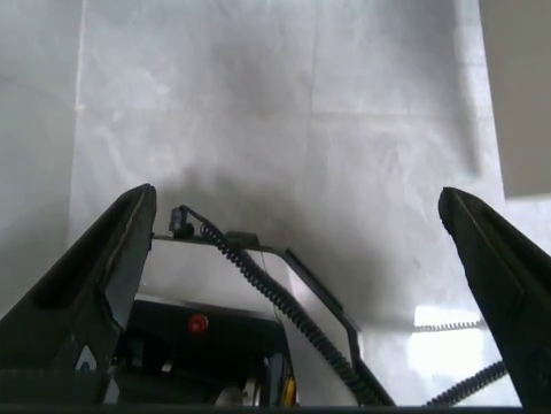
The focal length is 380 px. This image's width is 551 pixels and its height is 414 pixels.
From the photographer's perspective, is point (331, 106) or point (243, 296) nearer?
point (243, 296)

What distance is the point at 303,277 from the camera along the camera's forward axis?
51.5 centimetres

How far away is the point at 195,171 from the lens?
0.831 m

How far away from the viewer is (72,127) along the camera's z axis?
2.842ft

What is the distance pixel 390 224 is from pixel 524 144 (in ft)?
0.971

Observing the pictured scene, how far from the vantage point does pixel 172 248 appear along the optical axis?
21.97 inches

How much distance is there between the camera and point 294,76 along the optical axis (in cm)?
77.4

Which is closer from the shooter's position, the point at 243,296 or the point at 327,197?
the point at 243,296

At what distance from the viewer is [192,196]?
2.739 ft

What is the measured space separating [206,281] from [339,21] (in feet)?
1.858

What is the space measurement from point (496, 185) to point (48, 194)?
0.931 m

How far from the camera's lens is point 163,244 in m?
0.561

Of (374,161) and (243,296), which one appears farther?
(374,161)

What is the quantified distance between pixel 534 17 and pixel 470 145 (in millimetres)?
300

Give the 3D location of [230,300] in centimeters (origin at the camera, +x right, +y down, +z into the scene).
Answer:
(-6.4, 13.3, 53.6)

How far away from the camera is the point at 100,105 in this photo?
875mm

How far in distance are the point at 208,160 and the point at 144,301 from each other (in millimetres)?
356

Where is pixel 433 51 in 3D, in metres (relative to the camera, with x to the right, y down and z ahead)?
(0.301, -0.296, 0.714)

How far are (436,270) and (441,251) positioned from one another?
1.55 inches

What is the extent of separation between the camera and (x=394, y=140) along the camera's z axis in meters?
0.735

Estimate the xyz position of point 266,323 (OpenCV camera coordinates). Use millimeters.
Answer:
(-11, 161, 523)
